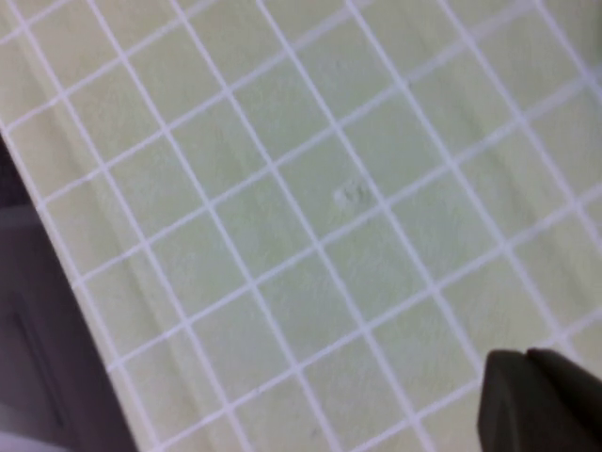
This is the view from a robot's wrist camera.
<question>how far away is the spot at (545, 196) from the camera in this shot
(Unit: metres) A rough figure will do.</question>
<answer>From the viewpoint of this photo, the spot at (545, 196) is 0.29 m away.</answer>
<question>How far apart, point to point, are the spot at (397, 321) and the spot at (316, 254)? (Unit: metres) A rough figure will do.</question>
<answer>The spot at (397, 321) and the spot at (316, 254) are 0.05 m apart.</answer>
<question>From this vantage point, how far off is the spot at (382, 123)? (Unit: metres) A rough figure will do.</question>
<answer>As far as I can tell, the spot at (382, 123) is 0.31 m from the camera.</answer>
